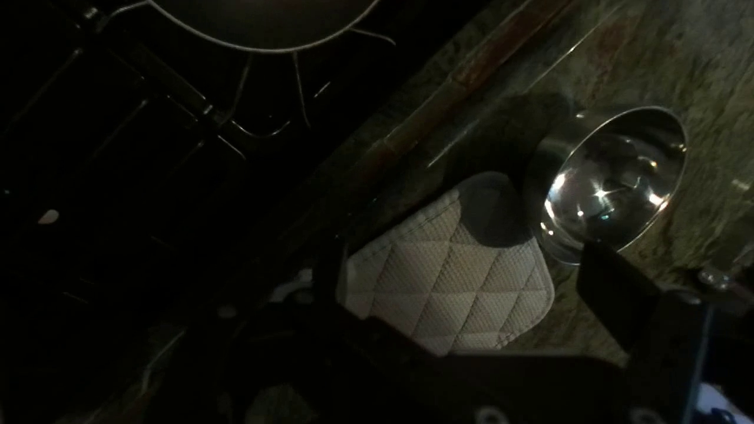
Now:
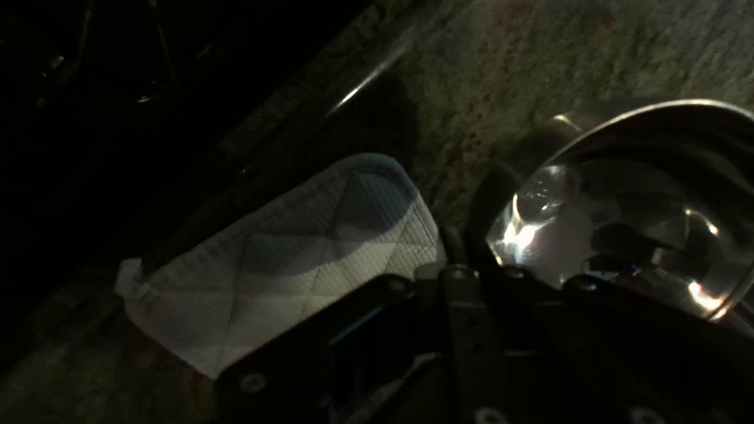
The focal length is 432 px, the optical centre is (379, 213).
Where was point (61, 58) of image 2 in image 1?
[211, 105]
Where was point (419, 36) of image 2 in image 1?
[530, 76]
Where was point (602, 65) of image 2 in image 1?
[666, 88]
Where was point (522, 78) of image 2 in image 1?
[605, 103]
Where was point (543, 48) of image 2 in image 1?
[623, 78]
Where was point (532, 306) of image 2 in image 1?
on the gripper
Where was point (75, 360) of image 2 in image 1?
hidden
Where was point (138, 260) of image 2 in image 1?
[311, 268]
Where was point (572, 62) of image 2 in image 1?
[644, 87]
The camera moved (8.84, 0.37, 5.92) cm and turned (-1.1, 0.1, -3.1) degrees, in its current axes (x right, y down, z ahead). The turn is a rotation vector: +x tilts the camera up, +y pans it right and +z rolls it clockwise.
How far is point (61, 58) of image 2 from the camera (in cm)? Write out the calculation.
Same point in image 1: (211, 105)
Lens distortion: small
Corrected for the turn = (211, 105) rotated by (1.1, -0.1, 3.1) degrees = (216, 87)
Parallax in x = 216 - 61 = 155 px
Pixels from centre = 216 - 379 = -163 px
Depth = (focal length · move right - pixels from centre · move ahead) / parallax = (432 · 8.84 - (-163) · 5.92) / 155 = (3818.88 - (-964.96)) / 155 = 4783.84 / 155 = 30.9 cm
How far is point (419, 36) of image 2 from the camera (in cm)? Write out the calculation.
Same point in image 1: (530, 76)
Lens distortion: small
Corrected for the turn = (530, 76) rotated by (1.1, -0.1, 3.1) degrees = (538, 75)
Parallax in x = 538 - 419 = 119 px
Pixels from centre = 538 - 379 = 159 px
Depth = (focal length · move right - pixels from centre · move ahead) / parallax = (432 · 8.84 - 159 · 5.92) / 119 = (3818.88 - 941.28) / 119 = 2877.6 / 119 = 24.2 cm
